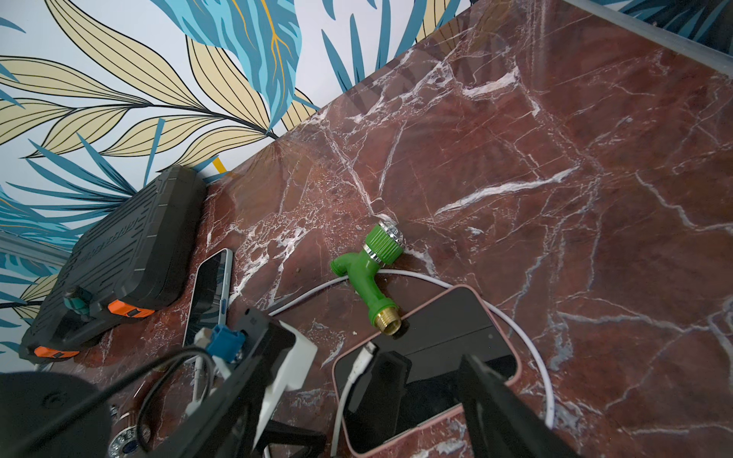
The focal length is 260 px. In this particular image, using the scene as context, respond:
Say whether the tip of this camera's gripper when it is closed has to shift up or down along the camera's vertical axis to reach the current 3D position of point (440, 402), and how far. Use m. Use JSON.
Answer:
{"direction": "down", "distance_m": 0.074}

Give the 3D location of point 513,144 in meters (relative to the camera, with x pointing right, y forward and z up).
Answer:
(0.164, 0.274, 0.081)

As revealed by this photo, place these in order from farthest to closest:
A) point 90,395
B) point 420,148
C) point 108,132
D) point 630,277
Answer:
1. point 108,132
2. point 420,148
3. point 630,277
4. point 90,395

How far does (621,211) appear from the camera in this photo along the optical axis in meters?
0.202

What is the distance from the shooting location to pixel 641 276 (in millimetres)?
180

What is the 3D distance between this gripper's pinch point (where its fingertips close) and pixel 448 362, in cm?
13.8

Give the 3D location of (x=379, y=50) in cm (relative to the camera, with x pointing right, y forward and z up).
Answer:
(3.6, 47.5, 30.1)

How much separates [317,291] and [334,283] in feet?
0.078

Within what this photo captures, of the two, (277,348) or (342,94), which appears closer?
(277,348)

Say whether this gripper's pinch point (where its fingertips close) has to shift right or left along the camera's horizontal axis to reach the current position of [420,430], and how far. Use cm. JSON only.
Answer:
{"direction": "right", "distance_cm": 4.7}

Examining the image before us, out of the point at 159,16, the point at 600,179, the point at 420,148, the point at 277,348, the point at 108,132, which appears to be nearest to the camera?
the point at 277,348

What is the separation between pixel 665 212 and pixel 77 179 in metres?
0.902

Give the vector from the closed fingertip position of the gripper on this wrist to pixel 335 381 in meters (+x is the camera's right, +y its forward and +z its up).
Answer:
(-0.024, 0.144, -0.085)

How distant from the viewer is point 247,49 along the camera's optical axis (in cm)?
43.9

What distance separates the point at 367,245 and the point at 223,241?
31.7cm

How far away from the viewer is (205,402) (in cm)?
7.1

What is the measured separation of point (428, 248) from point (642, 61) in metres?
0.264

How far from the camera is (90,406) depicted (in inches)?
3.62

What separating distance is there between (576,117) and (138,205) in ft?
2.362

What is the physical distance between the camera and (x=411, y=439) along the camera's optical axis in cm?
20.1

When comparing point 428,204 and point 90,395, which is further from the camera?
point 428,204

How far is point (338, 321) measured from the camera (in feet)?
0.911

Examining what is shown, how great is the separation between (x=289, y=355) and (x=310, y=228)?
0.223 meters

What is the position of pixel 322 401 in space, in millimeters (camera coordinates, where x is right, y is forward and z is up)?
(-36, 246, -158)

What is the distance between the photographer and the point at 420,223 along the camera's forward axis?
0.283m

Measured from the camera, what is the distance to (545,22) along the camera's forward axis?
1.082 feet

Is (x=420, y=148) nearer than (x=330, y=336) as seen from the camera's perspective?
No
